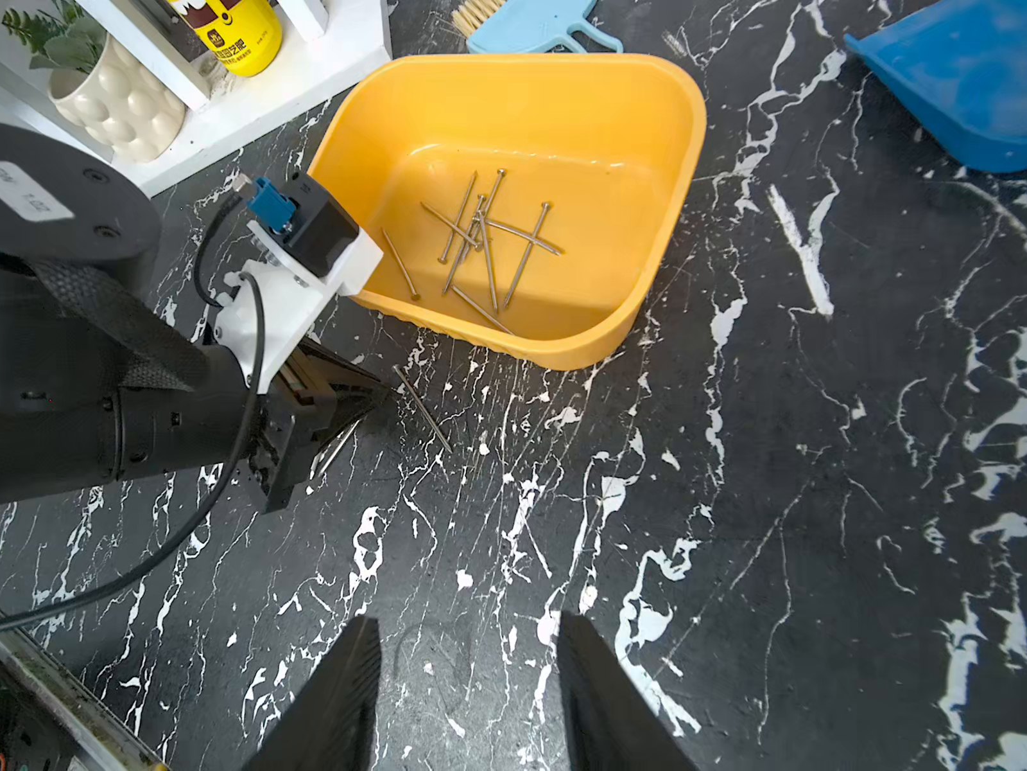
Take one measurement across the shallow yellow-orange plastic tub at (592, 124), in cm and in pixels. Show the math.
Actual size ≈ 17.0 cm
Edge pixels: (448, 333), (540, 54)
Size in the image = √((540 - 448)² + (333 - 54)²) = 294 px
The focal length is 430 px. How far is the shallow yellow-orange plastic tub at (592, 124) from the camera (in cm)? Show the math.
Depth = focal length × actual size / size in the image = 430 × 17.0 / 294 = 24.9 cm
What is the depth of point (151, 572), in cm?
35.4
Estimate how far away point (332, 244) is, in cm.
21.1
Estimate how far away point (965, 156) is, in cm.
21.8
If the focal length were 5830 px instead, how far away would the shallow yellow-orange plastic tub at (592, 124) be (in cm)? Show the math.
Depth = focal length × actual size / size in the image = 5830 × 17.0 / 294 = 337.1 cm
